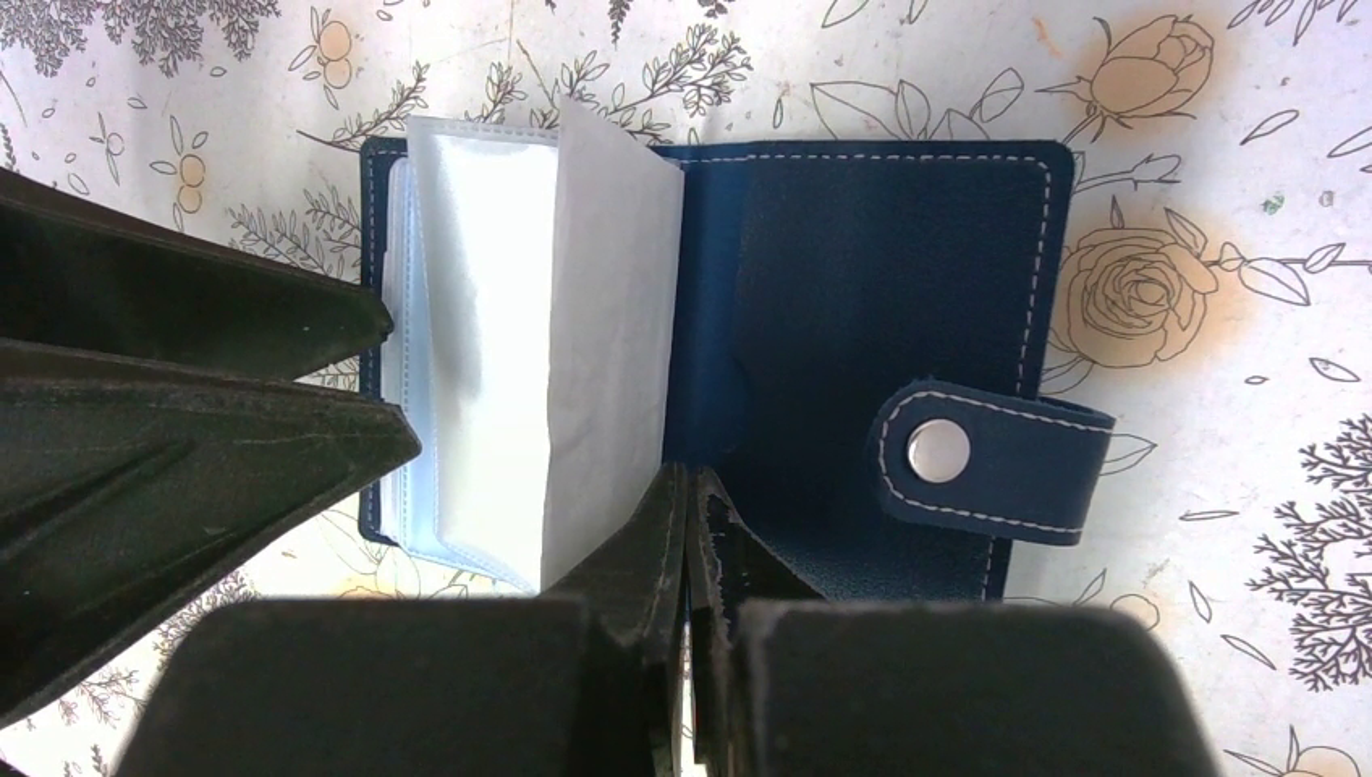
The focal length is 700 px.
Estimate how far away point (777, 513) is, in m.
0.149
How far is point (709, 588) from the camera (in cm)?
8.3
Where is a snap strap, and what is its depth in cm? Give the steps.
Position in the image: (987, 460)
Endpoints: (975, 531), (997, 395)
Span in pixels = sqrt((997 - 975)^2 + (531 - 395)^2) = 138 px
Physical span ≈ 2.1 cm
Distance from the camera = focal length * physical span / span in pixels = 700 * 2.1 / 138 = 10.7 cm
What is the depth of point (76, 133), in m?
0.209
